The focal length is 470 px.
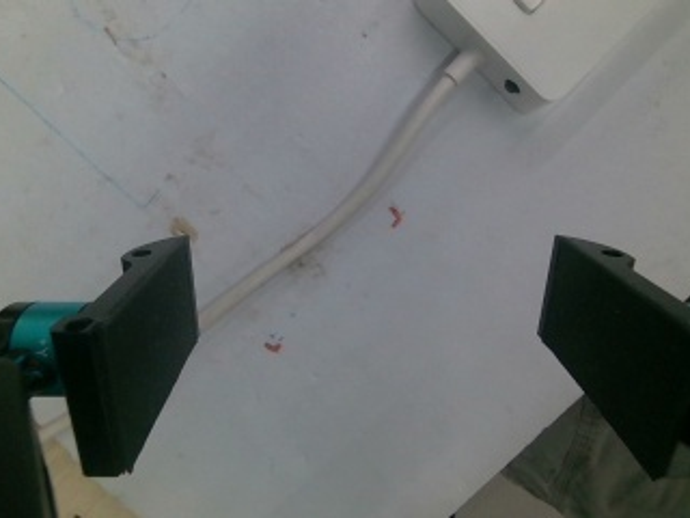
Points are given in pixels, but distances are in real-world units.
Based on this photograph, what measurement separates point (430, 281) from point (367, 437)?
3.70 inches

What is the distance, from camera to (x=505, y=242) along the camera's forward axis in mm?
252

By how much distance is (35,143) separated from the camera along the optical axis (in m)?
0.238

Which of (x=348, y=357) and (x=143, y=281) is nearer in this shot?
(x=143, y=281)

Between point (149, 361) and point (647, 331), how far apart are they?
0.086 metres

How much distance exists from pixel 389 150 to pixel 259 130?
0.068 m

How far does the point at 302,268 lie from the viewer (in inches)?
9.85

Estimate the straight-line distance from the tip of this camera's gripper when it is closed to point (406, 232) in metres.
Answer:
0.141

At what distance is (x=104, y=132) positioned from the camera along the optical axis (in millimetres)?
239

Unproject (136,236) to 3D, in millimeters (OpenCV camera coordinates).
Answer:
(-112, -12, 246)

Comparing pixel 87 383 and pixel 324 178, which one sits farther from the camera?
pixel 324 178

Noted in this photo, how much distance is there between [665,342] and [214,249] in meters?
0.211

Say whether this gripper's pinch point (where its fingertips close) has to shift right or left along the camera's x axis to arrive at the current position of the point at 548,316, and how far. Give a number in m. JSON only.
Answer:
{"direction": "right", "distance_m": 0.043}

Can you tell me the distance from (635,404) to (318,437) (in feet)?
0.674

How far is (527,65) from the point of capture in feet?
0.700

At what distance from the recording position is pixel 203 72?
0.237 metres

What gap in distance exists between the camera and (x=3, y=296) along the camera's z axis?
247 mm

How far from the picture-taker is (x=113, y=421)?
71 millimetres

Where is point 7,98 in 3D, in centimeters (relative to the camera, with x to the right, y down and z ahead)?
(-17.7, -8.4, 23.5)

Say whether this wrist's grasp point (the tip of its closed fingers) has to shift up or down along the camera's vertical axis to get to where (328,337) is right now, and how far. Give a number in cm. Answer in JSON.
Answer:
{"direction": "down", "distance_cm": 3.7}

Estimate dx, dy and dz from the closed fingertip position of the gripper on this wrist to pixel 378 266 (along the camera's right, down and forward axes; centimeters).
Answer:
(1.2, -0.2, 13.8)

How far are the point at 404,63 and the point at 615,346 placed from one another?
193 mm

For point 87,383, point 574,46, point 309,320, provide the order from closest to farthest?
1. point 87,383
2. point 574,46
3. point 309,320

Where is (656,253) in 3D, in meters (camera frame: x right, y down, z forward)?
(0.166, -0.003, 0.255)

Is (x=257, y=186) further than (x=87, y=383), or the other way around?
(x=257, y=186)

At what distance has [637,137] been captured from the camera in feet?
0.813

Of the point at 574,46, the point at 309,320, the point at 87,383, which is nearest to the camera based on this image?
the point at 87,383
